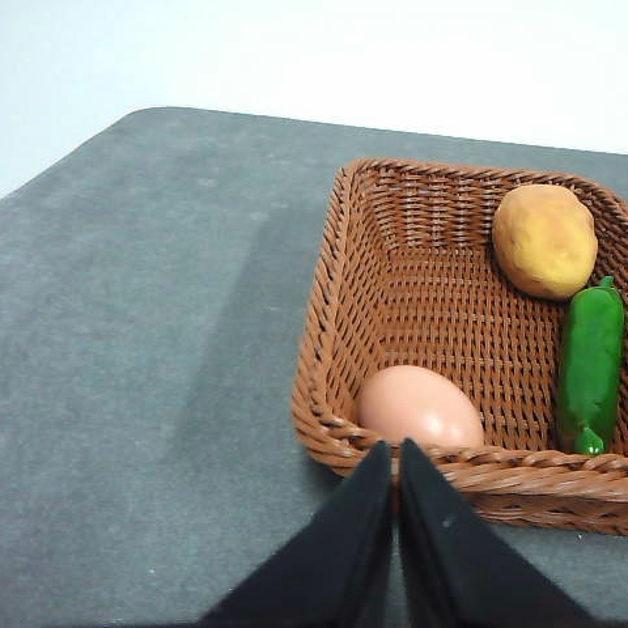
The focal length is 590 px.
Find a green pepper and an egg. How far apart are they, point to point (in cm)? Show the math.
Green pepper: pixel (593, 330), depth ≈ 31.1 cm
Egg: pixel (404, 402), depth ≈ 23.9 cm
Difference across the image ≈ 10.3 cm
Depth difference = 31.1 - 23.9 = 7.2 cm
Straight-line distance = sqrt(difference across the image^2 + depth difference^2) = sqrt(10.3^2 + 7.2^2) = 12.6 cm
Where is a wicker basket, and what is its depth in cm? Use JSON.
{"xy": [410, 288], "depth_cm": 38.9}
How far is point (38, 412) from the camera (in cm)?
27.6
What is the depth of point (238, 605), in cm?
7.0
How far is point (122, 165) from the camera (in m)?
0.530
